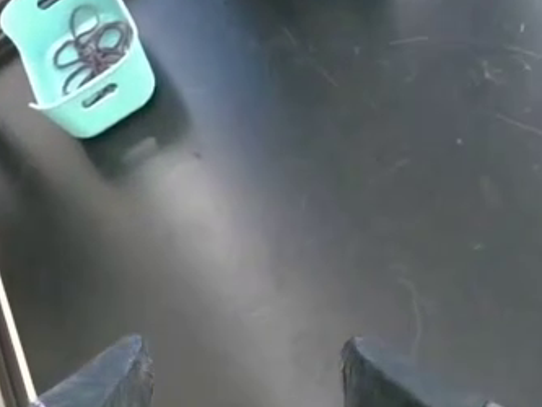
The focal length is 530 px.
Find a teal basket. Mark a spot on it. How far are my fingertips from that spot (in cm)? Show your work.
Where the fingertips would meet: pixel (257, 364), depth ≈ 10.9 cm
Teal basket: pixel (85, 111), depth ≈ 42.3 cm
Ahead = object depth - fingertip depth = 42.3 - 10.9 = 31.4 cm
Right of the fingertips ≈ -10.7 cm
Down from the fingertips ≈ -14.8 cm
Straight-line distance = sqrt(ahead^2 + right^2 + down^2) = sqrt(31.4^2 + (-10.7)^2 + (-14.8)^2) = 36.3 cm
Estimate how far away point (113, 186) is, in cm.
43.5
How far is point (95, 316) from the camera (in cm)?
39.4
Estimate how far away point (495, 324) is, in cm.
30.0
